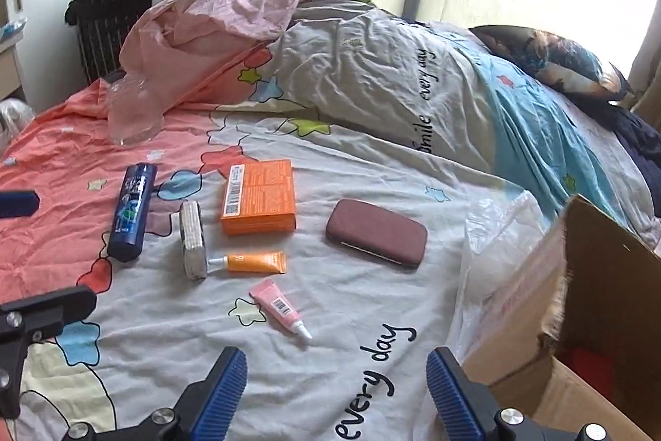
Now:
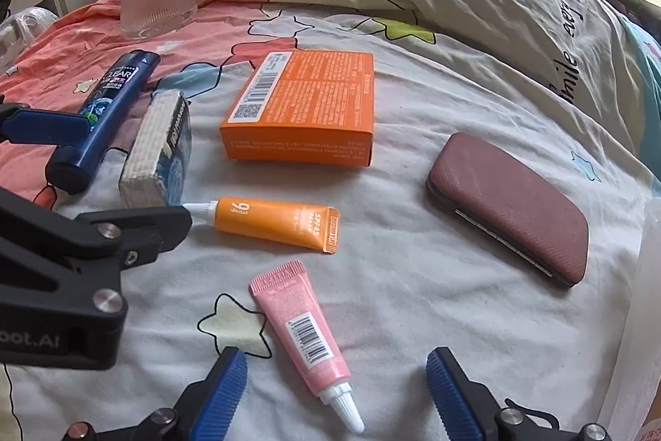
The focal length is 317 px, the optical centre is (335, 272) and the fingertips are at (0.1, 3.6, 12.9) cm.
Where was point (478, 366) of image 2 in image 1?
[363, 309]
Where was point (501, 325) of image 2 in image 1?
[373, 290]
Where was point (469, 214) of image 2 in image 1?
[348, 242]
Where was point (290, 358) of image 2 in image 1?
[274, 317]
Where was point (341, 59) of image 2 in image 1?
[273, 167]
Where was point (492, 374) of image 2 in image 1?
[372, 313]
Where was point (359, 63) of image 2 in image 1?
[283, 169]
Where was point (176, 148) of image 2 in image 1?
[202, 232]
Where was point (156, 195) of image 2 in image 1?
[203, 256]
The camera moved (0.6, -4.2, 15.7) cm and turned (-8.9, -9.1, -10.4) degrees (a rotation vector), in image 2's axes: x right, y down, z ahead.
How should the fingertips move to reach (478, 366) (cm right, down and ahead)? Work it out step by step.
Match in image 1: (363, 309)
Lens distortion: too large to triangulate
Depth by eye ≈ 12.2 cm
Right of the camera ≈ 6.2 cm
Down from the camera ≈ 4.0 cm
Offset = (right, down, depth) - fingertips = (6.2, 4.0, 12.2) - (0.1, 3.6, 12.9) = (6.1, 0.4, -0.7) cm
Between the fingers? no
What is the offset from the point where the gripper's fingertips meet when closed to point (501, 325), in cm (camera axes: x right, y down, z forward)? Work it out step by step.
Match in image 1: (373, 290)
Lens distortion: too large to triangulate
Depth by eye ≈ 13.0 cm
Right of the camera ≈ 7.6 cm
Down from the camera ≈ 2.4 cm
Offset = (right, down, depth) - fingertips = (7.6, 2.4, 13.0) - (0.1, 3.6, 12.9) = (7.5, -1.2, 0.1) cm
Between the fingers? no
